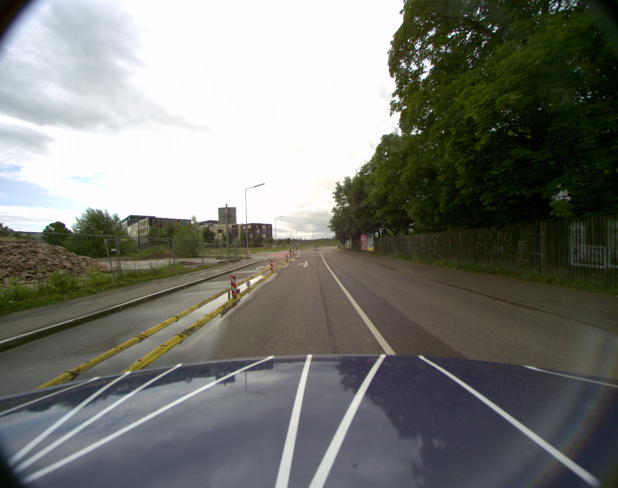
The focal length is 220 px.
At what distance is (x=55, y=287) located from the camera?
6612 mm

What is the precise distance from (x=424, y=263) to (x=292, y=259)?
1328 cm

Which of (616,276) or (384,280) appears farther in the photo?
(384,280)

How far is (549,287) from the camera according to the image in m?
6.43

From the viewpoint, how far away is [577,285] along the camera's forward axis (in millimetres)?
5783

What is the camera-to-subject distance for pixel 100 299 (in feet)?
23.3

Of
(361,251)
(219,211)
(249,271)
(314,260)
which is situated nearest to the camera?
(249,271)

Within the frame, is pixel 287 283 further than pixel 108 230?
No

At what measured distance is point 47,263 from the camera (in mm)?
11360

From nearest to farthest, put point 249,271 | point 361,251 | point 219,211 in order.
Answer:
point 249,271, point 219,211, point 361,251

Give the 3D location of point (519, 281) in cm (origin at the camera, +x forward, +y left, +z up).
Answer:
(717, -693, -117)

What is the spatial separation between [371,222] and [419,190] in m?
12.2

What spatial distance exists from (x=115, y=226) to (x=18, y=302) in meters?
44.4

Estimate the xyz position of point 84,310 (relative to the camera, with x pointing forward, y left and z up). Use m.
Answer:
(6.01, 6.24, -1.77)

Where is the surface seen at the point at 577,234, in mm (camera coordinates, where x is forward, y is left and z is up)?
(6234, -7670, 347)

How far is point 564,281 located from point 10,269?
71.0 ft

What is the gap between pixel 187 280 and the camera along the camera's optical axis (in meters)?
11.0

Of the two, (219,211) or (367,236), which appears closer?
(219,211)

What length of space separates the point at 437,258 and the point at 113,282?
53.6ft

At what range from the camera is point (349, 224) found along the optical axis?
99.1 feet

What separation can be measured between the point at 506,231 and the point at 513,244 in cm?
59

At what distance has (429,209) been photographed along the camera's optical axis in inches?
372

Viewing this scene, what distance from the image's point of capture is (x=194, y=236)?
31.6 m
